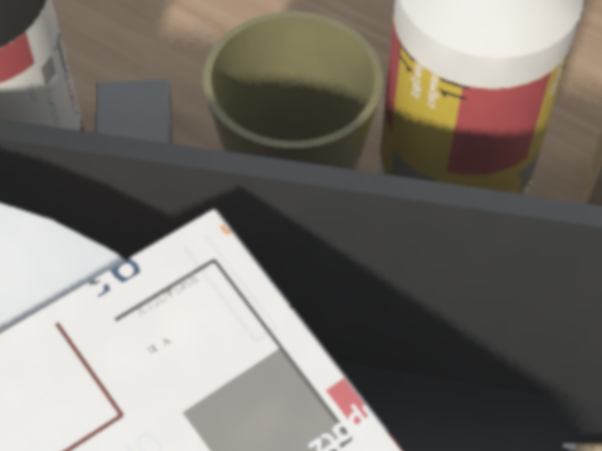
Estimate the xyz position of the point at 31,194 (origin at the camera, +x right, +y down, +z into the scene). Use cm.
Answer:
(-9.1, -1.0, 38.9)

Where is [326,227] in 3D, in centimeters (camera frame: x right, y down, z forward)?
(0.8, 0.1, 37.4)

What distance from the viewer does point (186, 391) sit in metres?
0.309

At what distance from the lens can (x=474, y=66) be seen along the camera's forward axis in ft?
1.313

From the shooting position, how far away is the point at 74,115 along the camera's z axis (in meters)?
0.457

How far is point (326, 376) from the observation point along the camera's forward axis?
31.9cm

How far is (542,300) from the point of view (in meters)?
0.388

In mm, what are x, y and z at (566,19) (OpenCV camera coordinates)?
(94, -72, 400)

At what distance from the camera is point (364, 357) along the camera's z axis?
44.4cm

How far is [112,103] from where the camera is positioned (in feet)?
1.647

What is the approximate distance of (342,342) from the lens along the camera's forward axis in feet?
1.434

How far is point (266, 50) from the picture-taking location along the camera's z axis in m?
0.465
